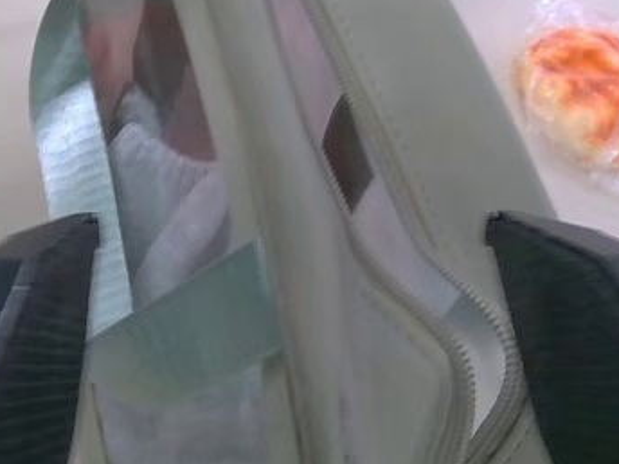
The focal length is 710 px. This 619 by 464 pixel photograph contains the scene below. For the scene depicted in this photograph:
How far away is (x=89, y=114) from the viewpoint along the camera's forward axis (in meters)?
0.20

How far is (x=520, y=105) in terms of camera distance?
0.42 meters

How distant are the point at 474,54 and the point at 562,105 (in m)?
0.29

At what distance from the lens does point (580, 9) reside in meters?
0.52

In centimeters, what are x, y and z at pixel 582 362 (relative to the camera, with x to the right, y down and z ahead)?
(2.9, 1.4, 8.2)

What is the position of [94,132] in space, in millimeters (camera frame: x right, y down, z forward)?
(-61, -28, 196)

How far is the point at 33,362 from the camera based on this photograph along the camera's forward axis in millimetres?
69

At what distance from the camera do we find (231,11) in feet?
0.43

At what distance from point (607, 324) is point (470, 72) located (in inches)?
3.43

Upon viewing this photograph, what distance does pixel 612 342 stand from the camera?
76 millimetres

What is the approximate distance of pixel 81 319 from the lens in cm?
8.8

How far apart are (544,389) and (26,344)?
0.199ft

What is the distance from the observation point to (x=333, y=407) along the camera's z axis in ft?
0.37

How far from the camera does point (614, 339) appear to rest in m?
0.08

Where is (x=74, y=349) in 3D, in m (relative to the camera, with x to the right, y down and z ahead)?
(-0.028, 0.014, 0.084)
